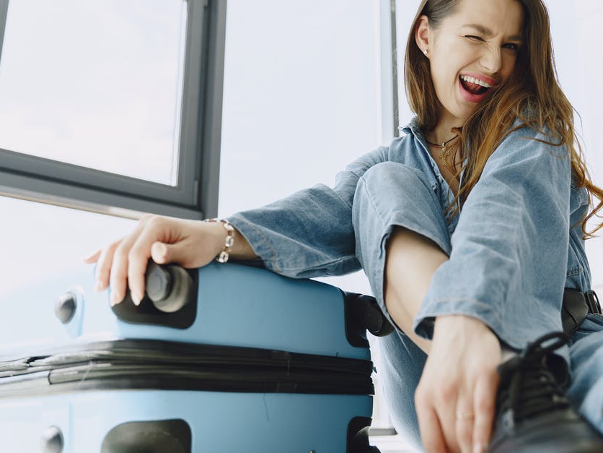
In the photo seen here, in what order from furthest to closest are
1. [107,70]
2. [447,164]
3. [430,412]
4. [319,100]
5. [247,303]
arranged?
[319,100]
[107,70]
[447,164]
[247,303]
[430,412]

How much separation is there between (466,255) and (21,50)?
1615 mm

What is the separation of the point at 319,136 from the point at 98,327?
175 cm

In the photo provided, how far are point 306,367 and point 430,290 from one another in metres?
0.26

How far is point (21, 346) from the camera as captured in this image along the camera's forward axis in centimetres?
75

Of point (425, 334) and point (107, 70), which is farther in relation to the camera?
point (107, 70)

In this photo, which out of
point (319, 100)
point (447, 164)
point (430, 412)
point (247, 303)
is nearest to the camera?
point (430, 412)

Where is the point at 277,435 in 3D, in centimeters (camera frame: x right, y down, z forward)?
(-3, 23, 68)

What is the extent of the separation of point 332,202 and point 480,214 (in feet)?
0.99

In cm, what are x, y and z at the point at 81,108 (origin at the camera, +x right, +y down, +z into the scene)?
(-64, -35, 187)

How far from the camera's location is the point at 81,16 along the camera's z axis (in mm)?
1913

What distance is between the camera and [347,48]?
252 cm

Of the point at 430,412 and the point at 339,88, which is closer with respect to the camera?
the point at 430,412

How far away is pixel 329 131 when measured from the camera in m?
2.36

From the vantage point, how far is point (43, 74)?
181 centimetres

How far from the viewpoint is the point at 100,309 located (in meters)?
0.64

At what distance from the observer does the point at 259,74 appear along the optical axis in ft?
7.25

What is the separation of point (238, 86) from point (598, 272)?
4.82 feet

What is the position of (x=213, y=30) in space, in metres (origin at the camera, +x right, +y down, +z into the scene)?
(-0.29, -0.65, 2.08)

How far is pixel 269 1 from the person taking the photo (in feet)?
7.57

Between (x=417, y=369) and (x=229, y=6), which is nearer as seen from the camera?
(x=417, y=369)

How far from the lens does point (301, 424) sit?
2.34ft

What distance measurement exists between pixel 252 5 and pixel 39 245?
1.13 meters
